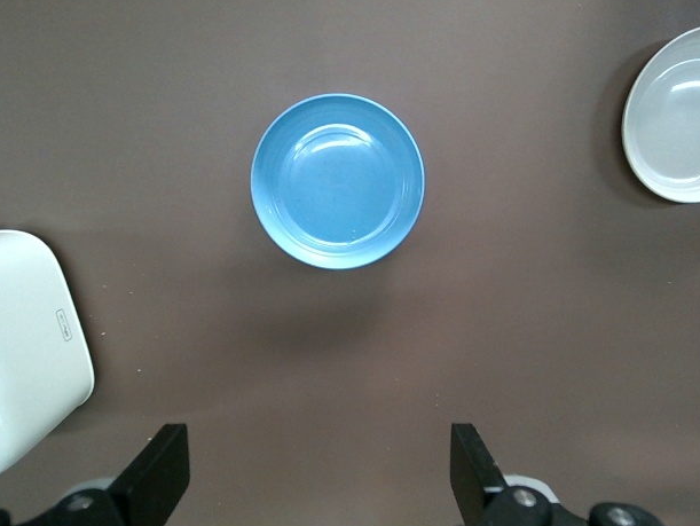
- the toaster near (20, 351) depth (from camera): 17.1 in
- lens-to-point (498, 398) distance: 24.0 in
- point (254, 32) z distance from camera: 19.3 in
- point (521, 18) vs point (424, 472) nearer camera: point (521, 18)
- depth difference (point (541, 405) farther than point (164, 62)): 4.8 in
